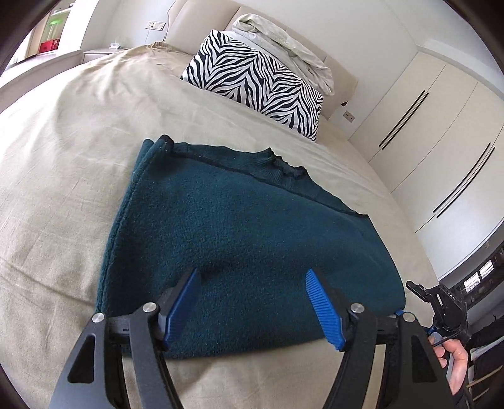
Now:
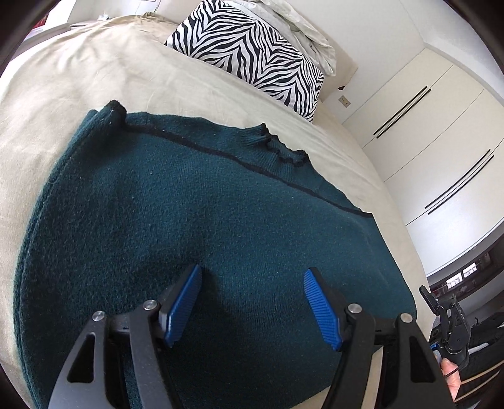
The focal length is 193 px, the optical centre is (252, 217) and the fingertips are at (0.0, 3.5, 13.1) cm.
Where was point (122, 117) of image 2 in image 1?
[172, 146]
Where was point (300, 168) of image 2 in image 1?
[300, 180]
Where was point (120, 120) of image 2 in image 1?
[171, 148]
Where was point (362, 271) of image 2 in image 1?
[357, 264]
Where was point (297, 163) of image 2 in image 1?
[297, 177]
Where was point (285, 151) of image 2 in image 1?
[288, 168]
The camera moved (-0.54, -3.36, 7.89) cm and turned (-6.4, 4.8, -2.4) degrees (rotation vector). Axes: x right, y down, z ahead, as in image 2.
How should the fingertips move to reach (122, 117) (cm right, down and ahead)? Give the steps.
Same point in image 1: (172, 146)
Lens distortion: too large to triangulate
Depth ~ 11.7 cm
Right of the camera ~ -10.8 cm
Down from the camera ~ -8.3 cm
From the fingertips = (right, down, depth) - fingertips = (-10.8, -8.3, 11.7) - (0.0, 3.5, 13.1) = (-10.8, -11.8, -1.4) cm
Between the fingers? no
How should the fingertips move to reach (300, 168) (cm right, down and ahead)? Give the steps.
Same point in image 1: (300, 180)
Lens distortion: small
Without the rotation = (300, 180) rotated by (6.4, -4.8, 2.4) degrees = (286, 160)
Shift in x = 286 - 300 = -14 px
Pixels from centre = 286 - 252 = 34 px
Depth = (focal length * move right - pixels from centre * move ahead) / shift = (193 * (-0.54) - 34 * 7.89) / (-14) = (-104.22 - 268.26) / (-14) = -372.48 / (-14) = 26.6 cm
Right of the camera ~ 6.9 cm
Down from the camera ~ -7.1 cm
From the fingertips = (right, down, depth) - fingertips = (6.9, -7.1, 26.6) - (0.0, 3.5, 13.1) = (6.9, -10.6, 13.5) cm
Between the fingers? no
